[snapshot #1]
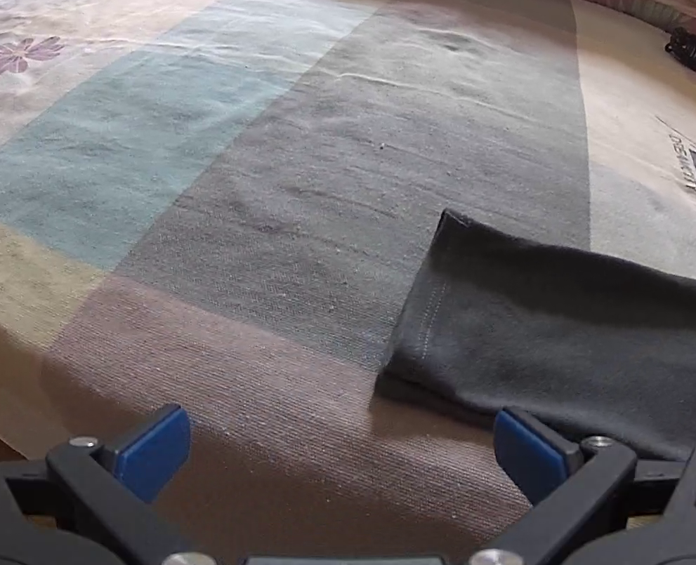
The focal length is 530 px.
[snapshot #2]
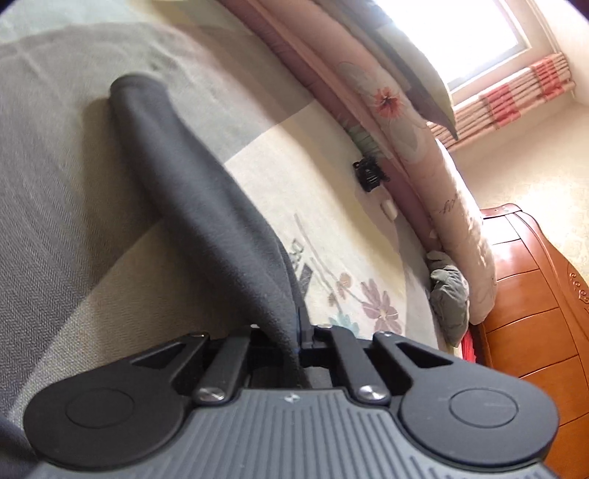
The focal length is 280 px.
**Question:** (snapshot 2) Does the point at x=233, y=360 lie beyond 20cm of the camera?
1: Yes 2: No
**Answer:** 2

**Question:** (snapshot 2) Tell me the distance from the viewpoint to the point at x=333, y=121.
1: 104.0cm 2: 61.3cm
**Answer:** 2

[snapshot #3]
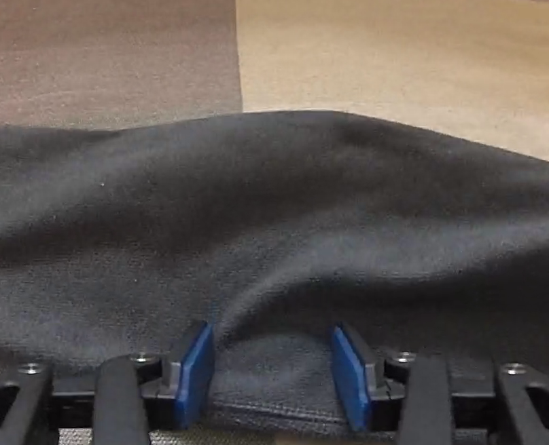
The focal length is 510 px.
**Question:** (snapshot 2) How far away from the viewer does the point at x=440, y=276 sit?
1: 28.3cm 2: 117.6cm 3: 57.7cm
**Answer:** 3

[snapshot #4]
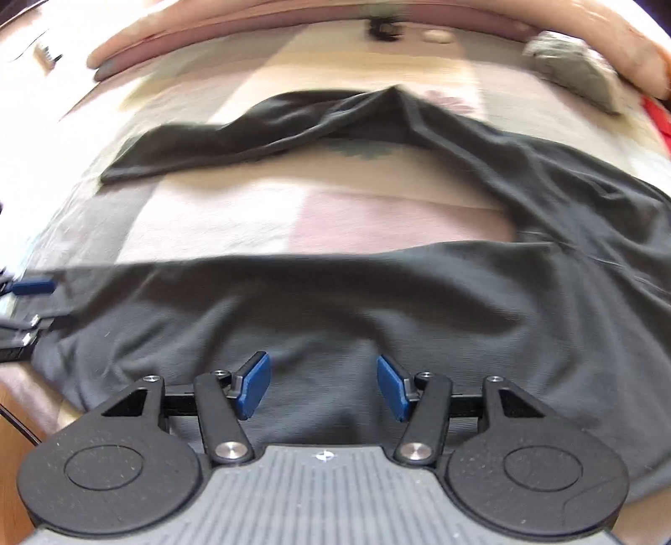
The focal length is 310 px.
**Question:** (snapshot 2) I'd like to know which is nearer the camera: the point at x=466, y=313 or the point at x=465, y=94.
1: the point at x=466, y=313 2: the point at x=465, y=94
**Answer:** 1

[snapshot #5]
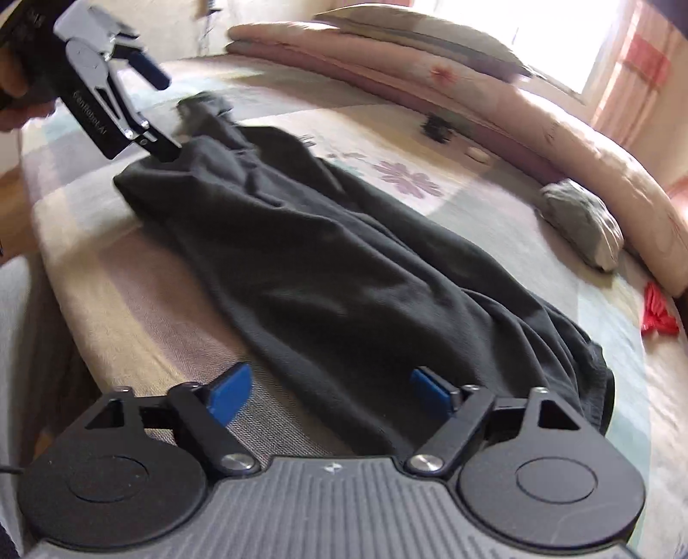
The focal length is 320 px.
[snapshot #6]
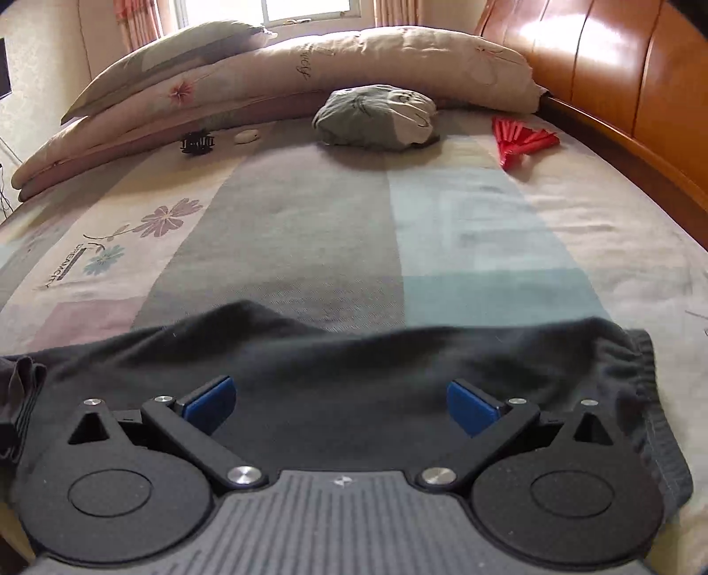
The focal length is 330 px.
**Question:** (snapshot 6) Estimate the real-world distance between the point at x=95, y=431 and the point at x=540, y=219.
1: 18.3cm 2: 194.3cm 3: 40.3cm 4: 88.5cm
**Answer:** 3

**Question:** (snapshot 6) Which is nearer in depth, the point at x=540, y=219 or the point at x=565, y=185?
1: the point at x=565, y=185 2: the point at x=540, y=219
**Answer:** 2

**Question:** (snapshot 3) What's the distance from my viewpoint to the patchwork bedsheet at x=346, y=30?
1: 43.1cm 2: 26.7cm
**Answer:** 2

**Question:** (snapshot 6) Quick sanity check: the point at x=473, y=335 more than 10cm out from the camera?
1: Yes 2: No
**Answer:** 1

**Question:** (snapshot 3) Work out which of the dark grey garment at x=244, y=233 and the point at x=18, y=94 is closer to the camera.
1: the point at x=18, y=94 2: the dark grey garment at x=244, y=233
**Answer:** 2

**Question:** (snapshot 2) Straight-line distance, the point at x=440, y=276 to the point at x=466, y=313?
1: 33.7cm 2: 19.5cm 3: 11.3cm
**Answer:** 3

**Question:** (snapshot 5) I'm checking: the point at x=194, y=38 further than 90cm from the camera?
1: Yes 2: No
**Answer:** 1

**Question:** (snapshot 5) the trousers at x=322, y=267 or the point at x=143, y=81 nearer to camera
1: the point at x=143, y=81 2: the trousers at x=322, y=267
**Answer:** 2

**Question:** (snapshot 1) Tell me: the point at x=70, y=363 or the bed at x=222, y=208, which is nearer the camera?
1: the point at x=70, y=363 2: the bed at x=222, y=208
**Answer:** 1

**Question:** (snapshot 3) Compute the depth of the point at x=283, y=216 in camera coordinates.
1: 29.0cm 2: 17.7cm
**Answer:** 2

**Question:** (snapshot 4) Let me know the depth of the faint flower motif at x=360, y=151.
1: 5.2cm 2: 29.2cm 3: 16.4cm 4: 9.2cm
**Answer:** 2

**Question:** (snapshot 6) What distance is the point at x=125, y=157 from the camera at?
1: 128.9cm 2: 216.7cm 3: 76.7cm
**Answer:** 3

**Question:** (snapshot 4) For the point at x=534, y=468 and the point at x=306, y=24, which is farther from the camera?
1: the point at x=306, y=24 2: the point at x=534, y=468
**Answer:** 1

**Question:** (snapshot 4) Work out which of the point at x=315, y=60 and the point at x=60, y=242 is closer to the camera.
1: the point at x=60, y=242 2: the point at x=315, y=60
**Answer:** 1

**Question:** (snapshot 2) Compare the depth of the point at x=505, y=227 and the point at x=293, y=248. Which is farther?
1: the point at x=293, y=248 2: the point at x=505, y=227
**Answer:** 2

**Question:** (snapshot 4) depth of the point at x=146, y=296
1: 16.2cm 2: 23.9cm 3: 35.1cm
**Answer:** 2

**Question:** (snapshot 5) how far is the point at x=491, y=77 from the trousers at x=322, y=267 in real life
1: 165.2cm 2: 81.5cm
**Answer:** 2

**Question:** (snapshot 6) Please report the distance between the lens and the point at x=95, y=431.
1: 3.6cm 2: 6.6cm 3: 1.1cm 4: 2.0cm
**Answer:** 2

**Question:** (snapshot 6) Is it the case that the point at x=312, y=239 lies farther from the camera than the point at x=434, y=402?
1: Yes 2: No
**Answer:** 1

